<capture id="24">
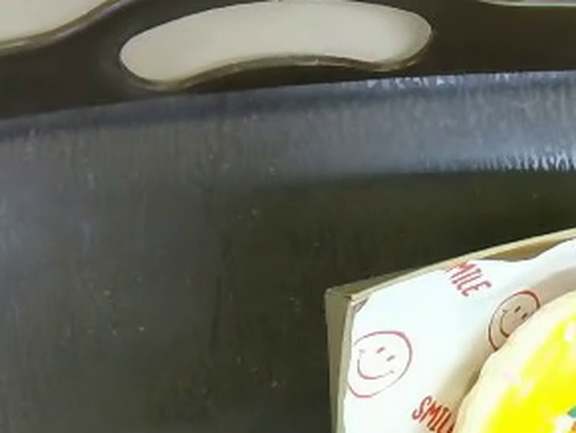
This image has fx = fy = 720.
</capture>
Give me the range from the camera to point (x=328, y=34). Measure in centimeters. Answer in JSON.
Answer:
{"estimate_cm": 20.6}
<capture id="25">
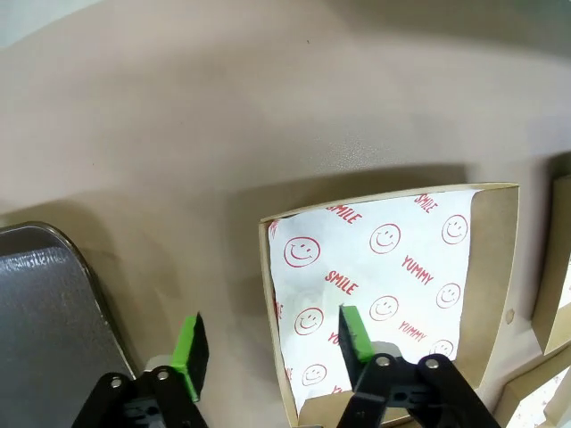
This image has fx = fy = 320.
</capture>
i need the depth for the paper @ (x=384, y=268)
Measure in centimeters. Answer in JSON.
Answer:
{"estimate_cm": 17.3}
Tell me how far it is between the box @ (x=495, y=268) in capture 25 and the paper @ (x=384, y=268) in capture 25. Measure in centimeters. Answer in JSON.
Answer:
{"estimate_cm": 7.0}
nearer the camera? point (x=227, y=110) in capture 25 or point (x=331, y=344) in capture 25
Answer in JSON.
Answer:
{"estimate": "point (x=227, y=110) in capture 25"}
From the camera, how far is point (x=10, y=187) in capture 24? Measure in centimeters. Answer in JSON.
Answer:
{"estimate_cm": 21.3}
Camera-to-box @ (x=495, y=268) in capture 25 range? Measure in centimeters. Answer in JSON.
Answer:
{"estimate_cm": 15.9}
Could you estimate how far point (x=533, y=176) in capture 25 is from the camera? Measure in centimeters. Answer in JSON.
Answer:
{"estimate_cm": 16.8}
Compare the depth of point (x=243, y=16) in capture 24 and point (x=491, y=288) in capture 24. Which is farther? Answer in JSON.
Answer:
{"estimate": "point (x=243, y=16) in capture 24"}
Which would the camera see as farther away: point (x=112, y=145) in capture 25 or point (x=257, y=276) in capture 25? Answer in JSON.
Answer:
{"estimate": "point (x=257, y=276) in capture 25"}
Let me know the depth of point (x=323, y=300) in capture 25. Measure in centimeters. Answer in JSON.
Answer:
{"estimate_cm": 17.2}
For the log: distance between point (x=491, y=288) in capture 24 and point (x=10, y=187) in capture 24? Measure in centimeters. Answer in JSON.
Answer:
{"estimate_cm": 14.5}
